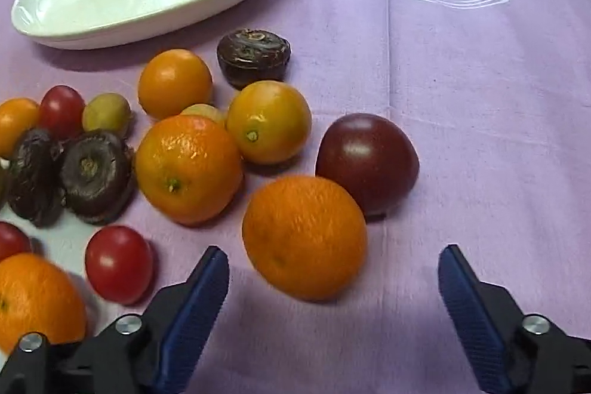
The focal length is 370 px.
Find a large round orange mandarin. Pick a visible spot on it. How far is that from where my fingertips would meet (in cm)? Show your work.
Where the fingertips would meet: at (338, 257), depth ≈ 12.9 cm
Large round orange mandarin: at (304, 228), depth ≈ 11.1 cm
Ahead = object depth - fingertip depth = 11.1 - 12.9 = -1.8 cm
Right of the fingertips ≈ -1.0 cm
Down from the fingertips ≈ -1.5 cm
Total distance = √(ahead² + right² + down²) = √((-1.8)² + (-1.0)² + (-1.5)²) = 2.5 cm
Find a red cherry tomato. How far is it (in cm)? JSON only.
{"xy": [119, 260], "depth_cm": 11.3}
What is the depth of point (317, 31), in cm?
23.4
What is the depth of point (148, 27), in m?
0.19
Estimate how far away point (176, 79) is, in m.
0.16
